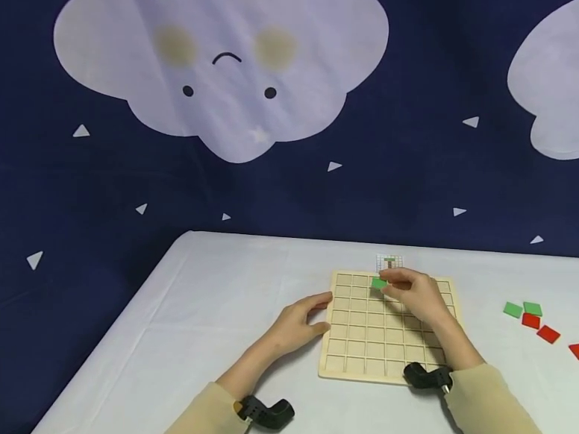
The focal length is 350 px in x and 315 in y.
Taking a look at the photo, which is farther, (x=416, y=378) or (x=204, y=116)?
(x=204, y=116)

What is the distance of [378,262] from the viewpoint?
2.190 feet

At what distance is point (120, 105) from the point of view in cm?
58.8

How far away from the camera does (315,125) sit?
1.843 ft

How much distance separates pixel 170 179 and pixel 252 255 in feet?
0.731

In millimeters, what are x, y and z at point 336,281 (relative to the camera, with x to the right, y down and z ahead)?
(86, 130, 628)

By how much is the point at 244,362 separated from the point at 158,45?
19.62 inches

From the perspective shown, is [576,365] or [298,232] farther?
[298,232]

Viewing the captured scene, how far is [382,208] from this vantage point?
0.654 metres

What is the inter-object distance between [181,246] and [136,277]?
110 millimetres

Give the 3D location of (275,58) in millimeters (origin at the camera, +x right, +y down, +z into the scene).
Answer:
(-19, -246, 501)

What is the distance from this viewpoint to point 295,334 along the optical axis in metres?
0.495

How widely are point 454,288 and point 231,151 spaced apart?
18.85 inches

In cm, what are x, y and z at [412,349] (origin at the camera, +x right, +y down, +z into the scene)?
(18.5, 22.1, 50.8)

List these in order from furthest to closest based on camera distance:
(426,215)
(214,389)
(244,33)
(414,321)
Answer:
(426,215)
(414,321)
(244,33)
(214,389)

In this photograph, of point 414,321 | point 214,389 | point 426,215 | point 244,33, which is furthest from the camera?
point 426,215

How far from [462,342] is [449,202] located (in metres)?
0.287

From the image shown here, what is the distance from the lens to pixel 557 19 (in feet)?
1.283

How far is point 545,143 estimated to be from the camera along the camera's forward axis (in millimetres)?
484

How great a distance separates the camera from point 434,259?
0.666 metres

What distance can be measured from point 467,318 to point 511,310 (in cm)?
7.7

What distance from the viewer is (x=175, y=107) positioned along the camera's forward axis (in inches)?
23.27

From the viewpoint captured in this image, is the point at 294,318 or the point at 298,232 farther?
the point at 298,232
